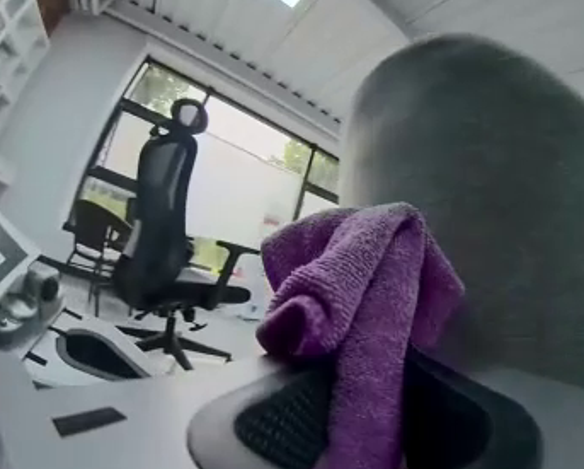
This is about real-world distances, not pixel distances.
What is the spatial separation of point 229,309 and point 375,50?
3239 mm

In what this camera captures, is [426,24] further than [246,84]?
No

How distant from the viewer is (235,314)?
2.947 metres

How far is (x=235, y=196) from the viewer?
12.311ft

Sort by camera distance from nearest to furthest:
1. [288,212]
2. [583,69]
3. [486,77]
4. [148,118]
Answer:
1. [486,77]
2. [583,69]
3. [148,118]
4. [288,212]

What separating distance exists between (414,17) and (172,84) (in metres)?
3.094

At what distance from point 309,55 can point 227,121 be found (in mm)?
1539

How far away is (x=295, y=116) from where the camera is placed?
142.32 inches

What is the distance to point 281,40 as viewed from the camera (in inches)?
99.59

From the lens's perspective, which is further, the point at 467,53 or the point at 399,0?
the point at 399,0

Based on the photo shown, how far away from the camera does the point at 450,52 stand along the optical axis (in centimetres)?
12.0

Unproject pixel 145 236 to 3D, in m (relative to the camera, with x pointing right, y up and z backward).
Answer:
(-0.624, -0.012, -1.093)

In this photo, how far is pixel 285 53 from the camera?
2733 mm

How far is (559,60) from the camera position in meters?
1.251

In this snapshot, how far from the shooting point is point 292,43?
8.322ft

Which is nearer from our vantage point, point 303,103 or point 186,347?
point 186,347

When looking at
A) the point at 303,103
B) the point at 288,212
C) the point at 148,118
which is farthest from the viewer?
the point at 288,212

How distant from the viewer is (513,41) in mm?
1393

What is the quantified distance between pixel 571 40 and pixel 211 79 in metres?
4.080

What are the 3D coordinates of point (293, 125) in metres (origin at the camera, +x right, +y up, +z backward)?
(-0.028, 1.636, -3.758)

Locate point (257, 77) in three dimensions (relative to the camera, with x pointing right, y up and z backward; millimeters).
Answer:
(-551, 2069, -3209)

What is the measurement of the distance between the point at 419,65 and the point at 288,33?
306.0 cm

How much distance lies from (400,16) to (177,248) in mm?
2509
